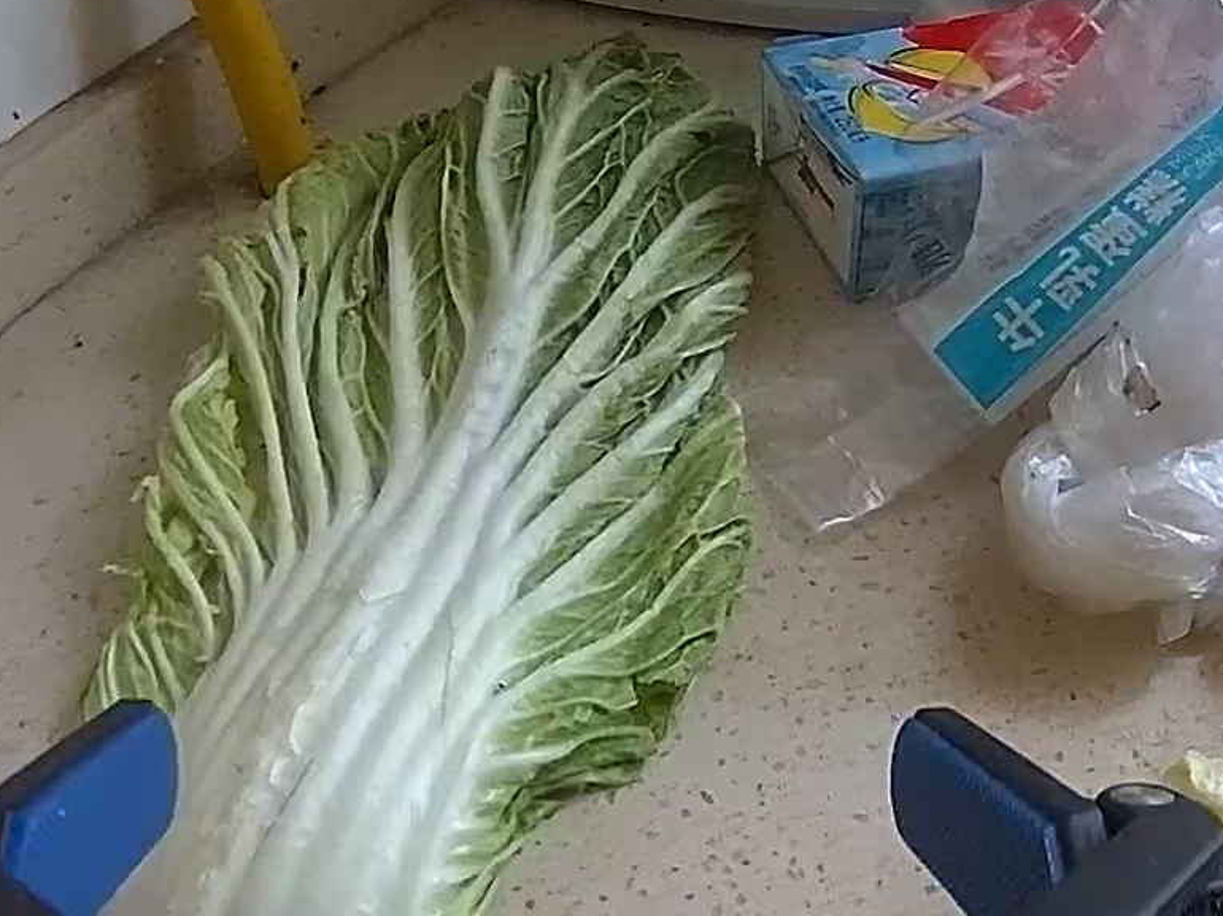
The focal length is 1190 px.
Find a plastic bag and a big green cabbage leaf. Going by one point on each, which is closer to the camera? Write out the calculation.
Plastic bag: at (1161, 454), depth ≈ 20.7 cm
Big green cabbage leaf: at (447, 505), depth ≈ 23.9 cm
Comparison: 20.7 < 23.9
Closer to the camera: plastic bag
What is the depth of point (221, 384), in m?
0.264
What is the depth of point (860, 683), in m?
0.221
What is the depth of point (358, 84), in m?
0.366
